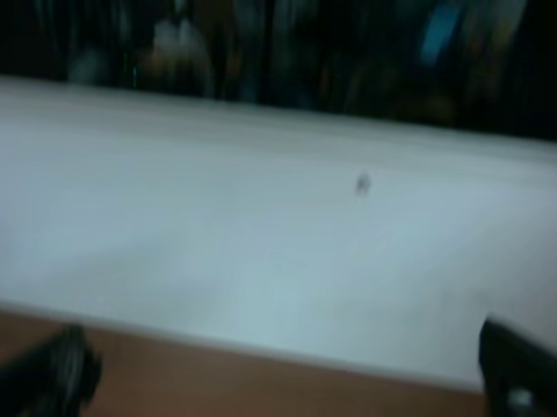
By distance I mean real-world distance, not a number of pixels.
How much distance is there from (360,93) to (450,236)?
0.735 ft

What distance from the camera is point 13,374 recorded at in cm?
6.6

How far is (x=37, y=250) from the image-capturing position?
1.911 ft

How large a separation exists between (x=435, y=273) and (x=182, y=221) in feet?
1.182

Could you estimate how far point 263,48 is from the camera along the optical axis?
1.628ft

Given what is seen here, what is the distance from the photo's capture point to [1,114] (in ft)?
1.575

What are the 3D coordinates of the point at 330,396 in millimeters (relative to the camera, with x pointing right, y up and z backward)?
(79, -290, -579)

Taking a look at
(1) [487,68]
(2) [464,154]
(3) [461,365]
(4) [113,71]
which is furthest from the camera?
(3) [461,365]

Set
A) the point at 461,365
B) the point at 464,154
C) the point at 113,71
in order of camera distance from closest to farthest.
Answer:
the point at 464,154, the point at 113,71, the point at 461,365

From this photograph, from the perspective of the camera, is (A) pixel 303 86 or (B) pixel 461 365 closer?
(A) pixel 303 86

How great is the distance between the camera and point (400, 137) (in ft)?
1.554

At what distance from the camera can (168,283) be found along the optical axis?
23.10 inches

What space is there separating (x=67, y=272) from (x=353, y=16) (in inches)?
22.45

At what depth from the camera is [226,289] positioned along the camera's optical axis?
0.580 metres

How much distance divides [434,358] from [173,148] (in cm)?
51.2

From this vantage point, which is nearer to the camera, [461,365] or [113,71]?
[113,71]

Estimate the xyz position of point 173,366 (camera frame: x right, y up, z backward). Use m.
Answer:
(-0.167, -0.252, -0.593)

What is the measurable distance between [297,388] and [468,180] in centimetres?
39.3

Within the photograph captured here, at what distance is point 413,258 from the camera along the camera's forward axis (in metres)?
0.518

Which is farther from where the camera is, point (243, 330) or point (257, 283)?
point (243, 330)

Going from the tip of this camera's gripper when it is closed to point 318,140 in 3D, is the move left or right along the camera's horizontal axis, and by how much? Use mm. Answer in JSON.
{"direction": "right", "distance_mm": 52}

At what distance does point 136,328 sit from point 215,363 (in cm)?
15.4

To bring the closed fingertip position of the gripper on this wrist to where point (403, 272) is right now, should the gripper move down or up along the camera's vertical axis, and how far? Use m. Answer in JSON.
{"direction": "down", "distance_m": 0.056}

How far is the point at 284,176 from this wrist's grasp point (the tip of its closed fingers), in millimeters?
395

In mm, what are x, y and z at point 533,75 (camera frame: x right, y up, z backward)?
(325, 170, -483)

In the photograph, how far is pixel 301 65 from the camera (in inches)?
19.69

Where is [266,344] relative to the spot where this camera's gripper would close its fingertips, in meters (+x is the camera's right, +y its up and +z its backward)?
(-0.018, -0.193, -0.534)
